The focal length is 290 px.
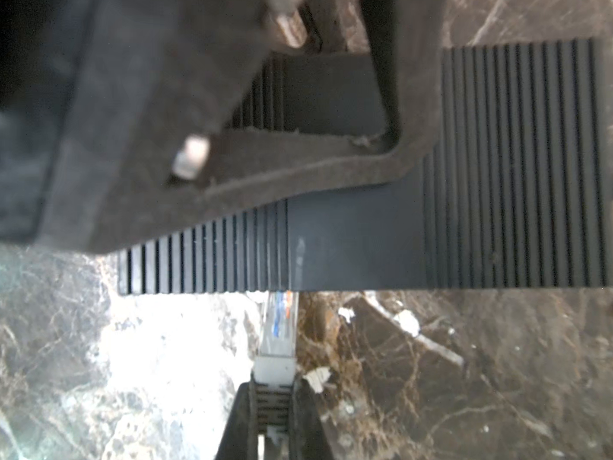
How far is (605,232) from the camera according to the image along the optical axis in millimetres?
89

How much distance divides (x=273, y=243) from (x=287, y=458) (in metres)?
0.069

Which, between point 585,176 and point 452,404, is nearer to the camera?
point 585,176

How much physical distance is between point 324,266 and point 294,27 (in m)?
0.088

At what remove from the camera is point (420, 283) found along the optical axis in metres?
0.087

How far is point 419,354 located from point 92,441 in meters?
0.131

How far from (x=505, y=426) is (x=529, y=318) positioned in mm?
38

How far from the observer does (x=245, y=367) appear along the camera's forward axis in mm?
109

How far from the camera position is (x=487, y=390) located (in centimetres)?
11.6

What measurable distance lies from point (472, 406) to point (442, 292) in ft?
0.133

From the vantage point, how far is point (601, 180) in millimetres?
89

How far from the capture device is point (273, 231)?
0.275 ft

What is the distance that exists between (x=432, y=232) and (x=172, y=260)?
0.249ft

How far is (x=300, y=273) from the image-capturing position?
3.31 inches

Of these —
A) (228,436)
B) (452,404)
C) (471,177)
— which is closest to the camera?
(228,436)

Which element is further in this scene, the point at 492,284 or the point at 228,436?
the point at 492,284

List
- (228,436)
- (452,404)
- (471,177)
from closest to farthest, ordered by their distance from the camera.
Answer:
(228,436)
(471,177)
(452,404)

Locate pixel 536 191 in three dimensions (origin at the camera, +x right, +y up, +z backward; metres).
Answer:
(0.064, 0.010, -0.090)

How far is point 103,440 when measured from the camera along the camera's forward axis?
0.346 feet

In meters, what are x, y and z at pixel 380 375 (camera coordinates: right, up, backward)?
(0.027, -0.051, -0.113)

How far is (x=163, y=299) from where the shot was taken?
10.8 centimetres

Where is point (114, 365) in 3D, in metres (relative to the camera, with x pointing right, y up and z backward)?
(-0.076, -0.050, -0.106)

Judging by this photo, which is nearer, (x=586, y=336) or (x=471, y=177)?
(x=471, y=177)
